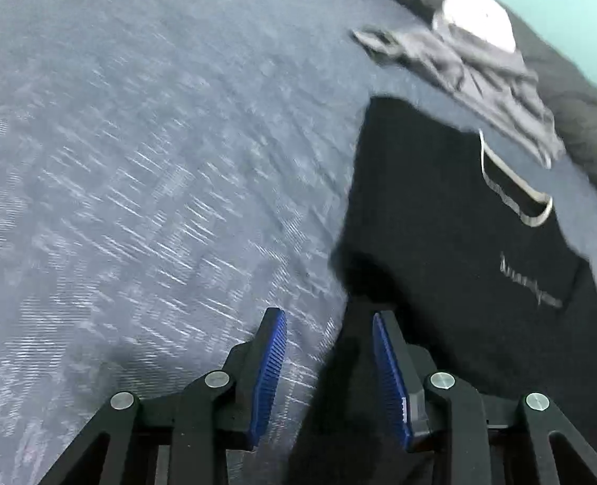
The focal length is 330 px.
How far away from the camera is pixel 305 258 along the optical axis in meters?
0.17

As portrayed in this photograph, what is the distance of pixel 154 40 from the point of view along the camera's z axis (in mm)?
198

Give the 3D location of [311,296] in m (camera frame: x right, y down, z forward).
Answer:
(0.006, 0.027, 0.160)

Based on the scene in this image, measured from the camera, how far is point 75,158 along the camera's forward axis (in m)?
0.14

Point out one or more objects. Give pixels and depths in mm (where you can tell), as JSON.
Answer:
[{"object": "blue-grey bed cover", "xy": [90, 135], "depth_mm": 146}, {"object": "black sweater", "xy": [454, 230]}]

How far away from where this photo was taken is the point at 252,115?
20.0 centimetres

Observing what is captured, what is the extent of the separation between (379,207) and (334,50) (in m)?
0.20

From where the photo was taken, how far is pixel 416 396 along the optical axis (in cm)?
6.9

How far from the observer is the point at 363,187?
20.3cm

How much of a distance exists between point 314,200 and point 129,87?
14.0 centimetres

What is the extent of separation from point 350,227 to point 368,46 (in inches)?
10.55

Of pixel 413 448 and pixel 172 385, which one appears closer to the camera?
pixel 413 448

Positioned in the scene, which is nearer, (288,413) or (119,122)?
(288,413)

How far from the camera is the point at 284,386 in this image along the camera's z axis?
135mm

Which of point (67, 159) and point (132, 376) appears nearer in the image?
point (132, 376)

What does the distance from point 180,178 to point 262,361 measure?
4.29 inches

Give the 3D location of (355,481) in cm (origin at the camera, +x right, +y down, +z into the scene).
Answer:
(2.3, 11.1, 12.0)

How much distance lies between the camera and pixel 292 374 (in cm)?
14.0
